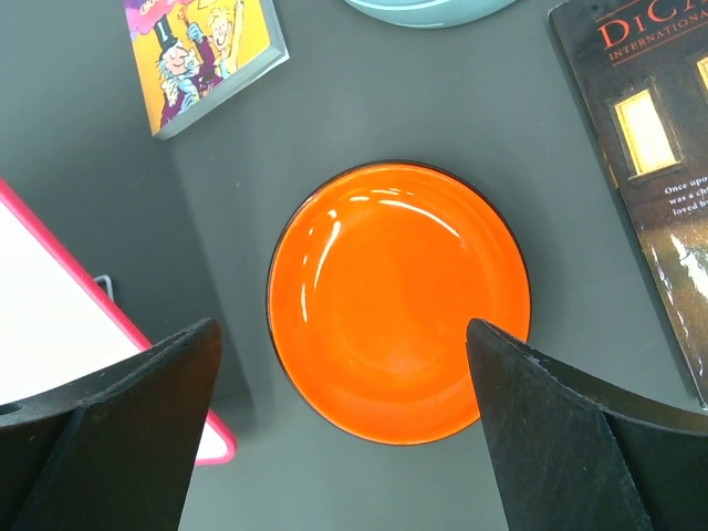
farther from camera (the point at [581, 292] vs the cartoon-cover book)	The cartoon-cover book
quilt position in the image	Not in view
